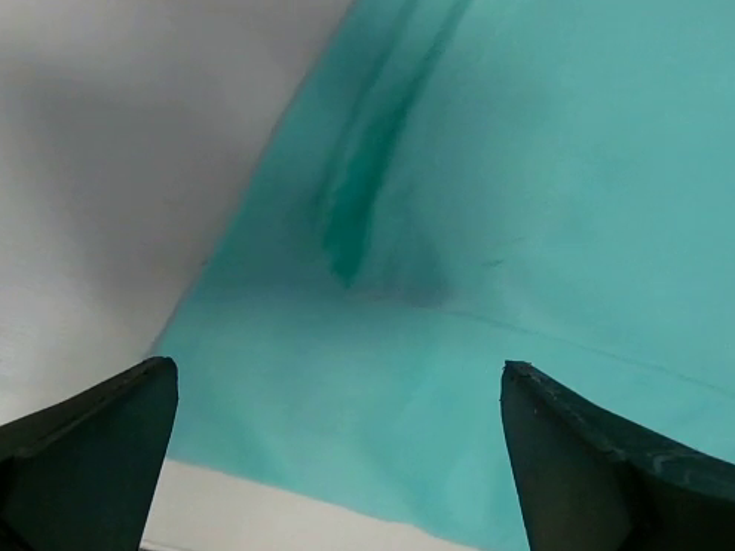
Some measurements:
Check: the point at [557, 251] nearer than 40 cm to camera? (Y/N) Y
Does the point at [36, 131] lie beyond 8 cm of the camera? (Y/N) Y
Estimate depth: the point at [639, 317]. 21.2 cm
